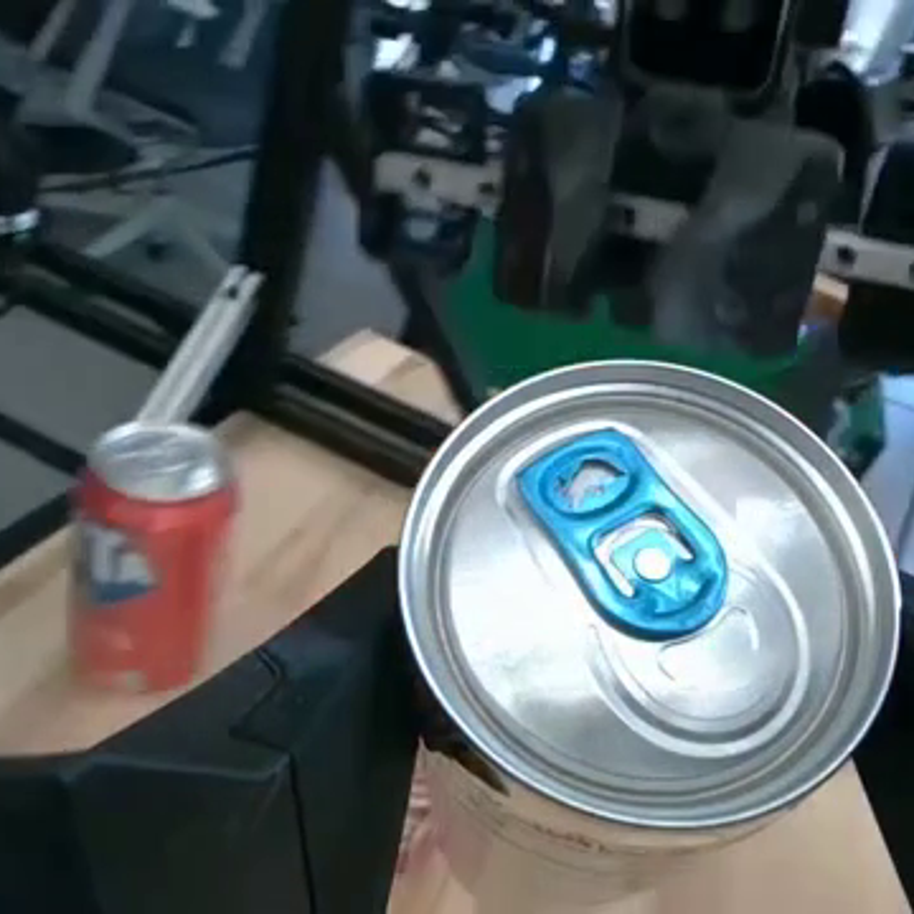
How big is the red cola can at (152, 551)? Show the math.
Physical span ≈ 12.5 cm
Edges: (144, 688), (160, 424)
Span in the image = √((160 - 144)² + (688 - 424)²) = 264 px
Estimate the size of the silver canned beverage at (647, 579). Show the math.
Physical span ≈ 5.3 cm
Edges: (620, 365), (684, 859)
Span in the image = √((684 - 620)² + (859 - 365)²) = 498 px
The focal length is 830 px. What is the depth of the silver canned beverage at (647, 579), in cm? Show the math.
Distance = focal length · physical span / span in the image = 830 · 5.3 / 498 = 8.8 cm
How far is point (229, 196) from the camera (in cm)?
284.8
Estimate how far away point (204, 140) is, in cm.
201.8
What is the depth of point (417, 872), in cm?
36.8
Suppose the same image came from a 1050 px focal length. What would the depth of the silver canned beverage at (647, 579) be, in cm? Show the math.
Distance = focal length · physical span / span in the image = 1050 · 5.3 / 498 = 11.2 cm
